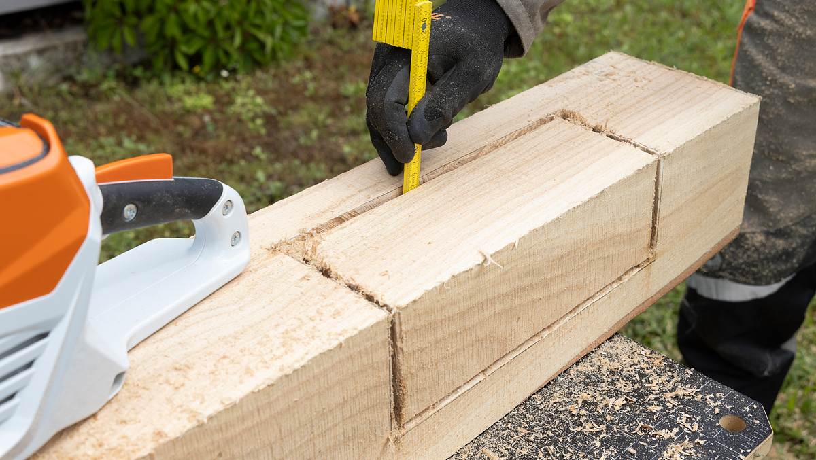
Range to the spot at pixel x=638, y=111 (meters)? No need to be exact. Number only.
1.6
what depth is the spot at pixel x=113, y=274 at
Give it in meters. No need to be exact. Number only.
1.2
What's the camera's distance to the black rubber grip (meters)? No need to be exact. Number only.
1.1
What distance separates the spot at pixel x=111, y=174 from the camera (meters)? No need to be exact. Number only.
1.1
